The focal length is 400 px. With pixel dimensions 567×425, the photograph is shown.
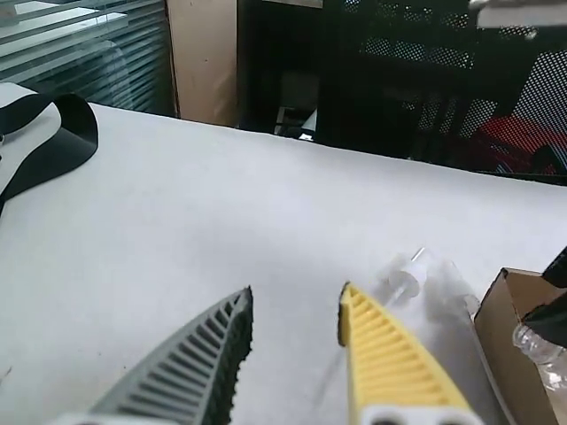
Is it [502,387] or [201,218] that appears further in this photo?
[201,218]

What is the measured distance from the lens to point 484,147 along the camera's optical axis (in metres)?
0.642

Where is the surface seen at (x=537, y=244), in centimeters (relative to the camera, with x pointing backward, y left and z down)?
(-38.3, -24.1, 3.0)

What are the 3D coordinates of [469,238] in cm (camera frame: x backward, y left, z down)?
(-38.1, -17.5, 2.4)

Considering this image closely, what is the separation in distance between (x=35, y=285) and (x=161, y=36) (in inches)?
38.88

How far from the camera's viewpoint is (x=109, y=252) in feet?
1.063

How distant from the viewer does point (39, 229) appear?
0.337 meters

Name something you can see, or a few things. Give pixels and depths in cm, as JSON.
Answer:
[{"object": "white desk", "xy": [177, 221], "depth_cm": 36.1}]

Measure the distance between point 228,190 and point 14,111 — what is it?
0.291 m

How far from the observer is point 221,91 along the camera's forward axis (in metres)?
1.490

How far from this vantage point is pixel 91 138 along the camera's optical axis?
0.460m

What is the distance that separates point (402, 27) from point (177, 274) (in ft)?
1.560

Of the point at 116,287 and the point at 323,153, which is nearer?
the point at 116,287

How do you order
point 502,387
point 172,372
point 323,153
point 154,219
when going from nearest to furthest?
point 172,372, point 502,387, point 154,219, point 323,153

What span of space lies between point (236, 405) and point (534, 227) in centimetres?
34.2

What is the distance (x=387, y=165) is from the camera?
1.558 ft

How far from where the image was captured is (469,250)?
1.202ft

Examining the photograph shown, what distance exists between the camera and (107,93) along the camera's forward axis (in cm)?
98.9
